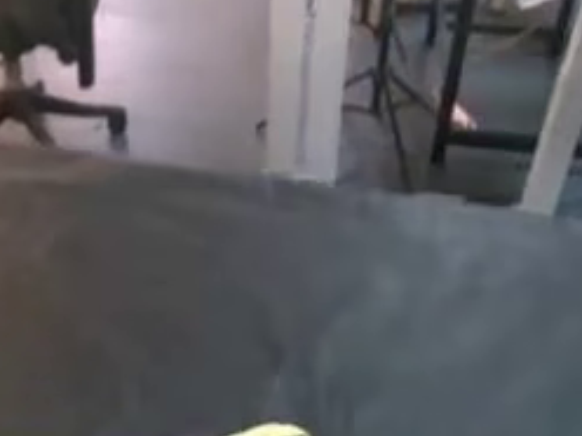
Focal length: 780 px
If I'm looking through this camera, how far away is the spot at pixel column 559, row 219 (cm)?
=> The depth is 55.7 cm.
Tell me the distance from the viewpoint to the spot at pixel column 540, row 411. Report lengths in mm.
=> It's about 394 mm away.
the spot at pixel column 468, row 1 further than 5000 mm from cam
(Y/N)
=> N
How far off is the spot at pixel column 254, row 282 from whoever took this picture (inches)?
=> 18.4 in or so.
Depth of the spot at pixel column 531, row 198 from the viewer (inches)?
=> Maybe 59.7 in.
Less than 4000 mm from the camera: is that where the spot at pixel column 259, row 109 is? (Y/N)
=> Y
